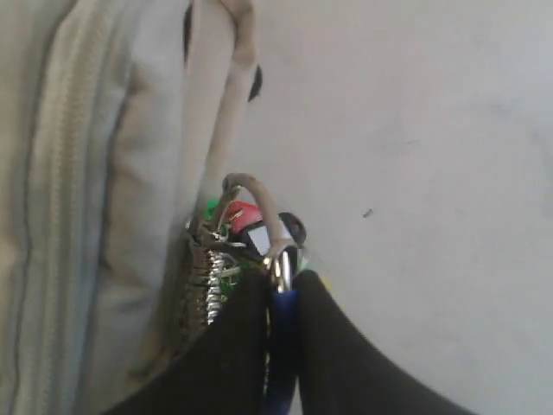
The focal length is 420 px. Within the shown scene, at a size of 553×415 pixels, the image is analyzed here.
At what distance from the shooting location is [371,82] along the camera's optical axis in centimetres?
27.8

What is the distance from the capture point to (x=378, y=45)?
28.3 centimetres

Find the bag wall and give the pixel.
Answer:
[86, 173]

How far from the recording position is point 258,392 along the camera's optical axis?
0.064 m

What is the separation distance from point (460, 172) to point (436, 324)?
0.095 m

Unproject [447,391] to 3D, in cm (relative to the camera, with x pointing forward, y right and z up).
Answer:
(24.8, 9.9, -11.7)

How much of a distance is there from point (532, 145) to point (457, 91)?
0.060 meters

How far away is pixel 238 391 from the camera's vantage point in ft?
0.213

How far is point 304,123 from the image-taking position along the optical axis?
270 millimetres

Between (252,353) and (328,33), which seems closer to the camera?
(252,353)

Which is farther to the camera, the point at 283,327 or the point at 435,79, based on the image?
the point at 435,79

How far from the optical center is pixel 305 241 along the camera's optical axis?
0.256 metres

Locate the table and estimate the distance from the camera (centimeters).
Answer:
[415,173], 27.0 centimeters

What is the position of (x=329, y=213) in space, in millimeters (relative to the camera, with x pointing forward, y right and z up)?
(261, 33, -15)

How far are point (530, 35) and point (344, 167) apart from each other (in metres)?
0.162

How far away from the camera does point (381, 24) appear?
0.286 metres

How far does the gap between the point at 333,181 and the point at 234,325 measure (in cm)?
18.7

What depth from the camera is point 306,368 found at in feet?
0.233
